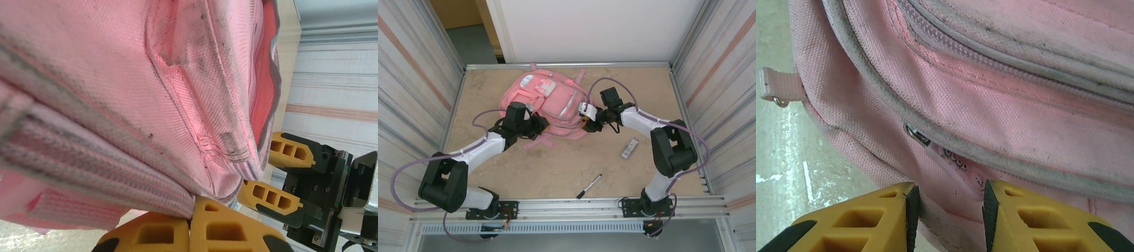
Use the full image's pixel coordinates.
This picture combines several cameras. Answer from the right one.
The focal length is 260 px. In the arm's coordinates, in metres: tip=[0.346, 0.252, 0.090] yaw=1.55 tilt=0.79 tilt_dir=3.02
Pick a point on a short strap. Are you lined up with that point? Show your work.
Short strap: pixel (778, 91)
Spot straight below the gripper: (949, 191)
Gap right in the image ~ -0.062 m
Gap up in the image ~ 0.034 m
Image right, in the arm's axes = (cos(yaw), sin(yaw)) = (cos(1.55), sin(1.55)) = (0.021, 1.000)
Image up, in the arm's axes = (-sin(yaw), cos(yaw)) = (-1.000, 0.021)
Move = gap right * image right + gap up * image up = -0.062 * (0.021, 1.000) + 0.034 * (-1.000, 0.021) = (-0.035, -0.061) m
Goal = tip + move = (0.346, 0.252) + (-0.035, -0.061) = (0.311, 0.191) m
Length of the move = sqrt((-0.035)**2 + (-0.061)**2) = 0.070 m
Lined up (within 0.02 m)? 0.070 >= 0.02, so no
